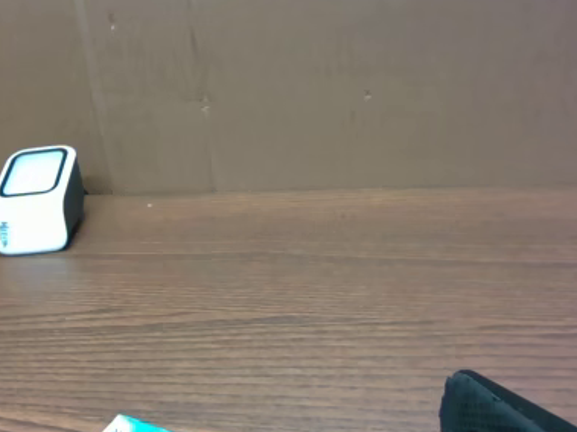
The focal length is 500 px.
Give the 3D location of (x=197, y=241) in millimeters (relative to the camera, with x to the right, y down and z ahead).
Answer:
(-100, 27, 529)

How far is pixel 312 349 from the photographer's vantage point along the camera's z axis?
1.226 feet

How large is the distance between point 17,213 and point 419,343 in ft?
1.36

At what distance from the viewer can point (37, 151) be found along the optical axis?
56.6 centimetres

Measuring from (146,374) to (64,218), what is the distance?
0.802ft

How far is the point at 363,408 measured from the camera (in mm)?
324

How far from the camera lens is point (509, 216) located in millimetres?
545

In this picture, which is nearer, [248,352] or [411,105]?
[248,352]

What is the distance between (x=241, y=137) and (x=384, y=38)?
19.6 centimetres

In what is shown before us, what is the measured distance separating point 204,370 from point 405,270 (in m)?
0.21

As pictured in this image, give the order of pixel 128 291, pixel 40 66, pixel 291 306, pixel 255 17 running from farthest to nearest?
pixel 40 66
pixel 255 17
pixel 128 291
pixel 291 306

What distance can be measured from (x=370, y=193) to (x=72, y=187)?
1.164 ft

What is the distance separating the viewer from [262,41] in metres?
0.56

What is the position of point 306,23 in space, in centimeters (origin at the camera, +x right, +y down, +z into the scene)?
(1.8, -21.1, 54.8)

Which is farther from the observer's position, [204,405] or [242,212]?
[242,212]

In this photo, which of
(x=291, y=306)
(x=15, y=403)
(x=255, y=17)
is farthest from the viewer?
(x=255, y=17)

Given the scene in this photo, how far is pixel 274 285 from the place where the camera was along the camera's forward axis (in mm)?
449

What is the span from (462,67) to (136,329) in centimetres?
42.8

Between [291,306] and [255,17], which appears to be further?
[255,17]

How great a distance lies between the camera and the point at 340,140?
1.989ft

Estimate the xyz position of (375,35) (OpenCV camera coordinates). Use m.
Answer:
(0.091, -0.194, 0.549)

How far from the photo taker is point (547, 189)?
60.0 cm

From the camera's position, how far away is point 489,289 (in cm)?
43.2
